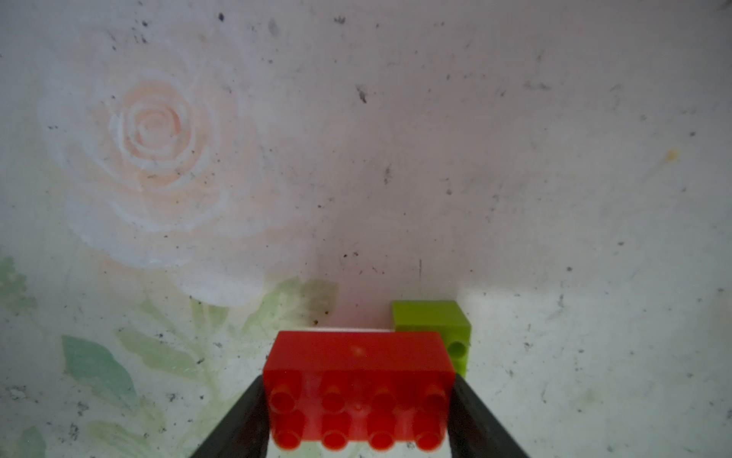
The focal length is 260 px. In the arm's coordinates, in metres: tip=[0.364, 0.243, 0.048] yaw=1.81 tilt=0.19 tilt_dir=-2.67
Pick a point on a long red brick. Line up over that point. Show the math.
Long red brick: pixel (356, 357)
Going straight down, the gripper lands at: (361, 385)
Offset right in the picture ~ -0.002 m
Offset up in the picture ~ 0.015 m
Picture right, in the arm's axes = (cos(yaw), sin(yaw)) = (cos(1.81), sin(1.81)) = (-0.237, 0.972)
Picture up, in the arm's axes = (-sin(yaw), cos(yaw)) = (-0.972, -0.237)
Move = offset right * picture right + offset up * picture up = -0.002 * (-0.237, 0.972) + 0.015 * (-0.972, -0.237) = (-0.014, -0.005) m
Target = tip + move = (0.364, 0.243) + (-0.014, -0.005) = (0.350, 0.238) m
Distance to move = sqrt((-0.014)**2 + (-0.005)**2) = 0.015 m
Lined up to begin with (within 0.02 m)? 0.015 < 0.02, so yes
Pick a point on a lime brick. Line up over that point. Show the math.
Lime brick: pixel (432, 316)
Going straight down, the gripper lands at: (361, 385)
Offset right in the picture ~ 0.030 m
Offset up in the picture ~ 0.013 m
Picture right, in the arm's axes = (cos(yaw), sin(yaw)) = (cos(1.81), sin(1.81)) = (-0.237, 0.972)
Picture up, in the arm's axes = (-sin(yaw), cos(yaw)) = (-0.972, -0.237)
Move = offset right * picture right + offset up * picture up = 0.030 * (-0.237, 0.972) + 0.013 * (-0.972, -0.237) = (-0.020, 0.026) m
Target = tip + move = (0.364, 0.243) + (-0.020, 0.026) = (0.344, 0.269) m
Distance to move = sqrt((-0.020)**2 + 0.026**2) = 0.033 m
Lined up to begin with (within 0.02 m)? 0.033 >= 0.02, so no
